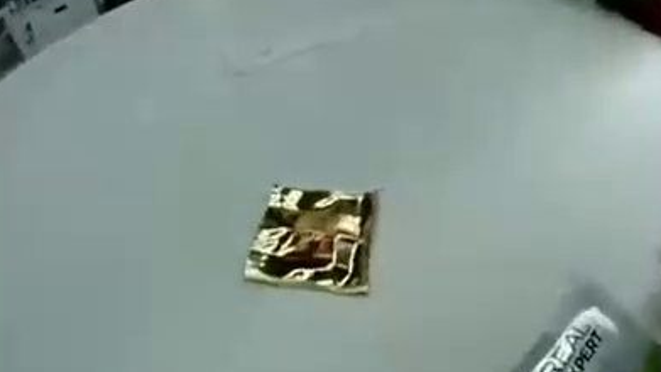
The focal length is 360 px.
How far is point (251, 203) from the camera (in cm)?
20.5
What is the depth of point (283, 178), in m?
0.217
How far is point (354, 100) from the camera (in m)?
0.271
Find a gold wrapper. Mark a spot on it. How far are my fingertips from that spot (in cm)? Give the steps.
Where the fingertips would meet: pixel (369, 369), depth ≈ 12.4 cm
Gold wrapper: pixel (313, 235), depth ≈ 19.3 cm
Ahead = object depth - fingertip depth = 19.3 - 12.4 = 6.9 cm
Right of the fingertips ≈ -3.1 cm
Down from the fingertips ≈ -4.8 cm
Total distance = √(ahead² + right² + down²) = √(6.9² + (-3.1)² + (-4.8)²) = 9.0 cm
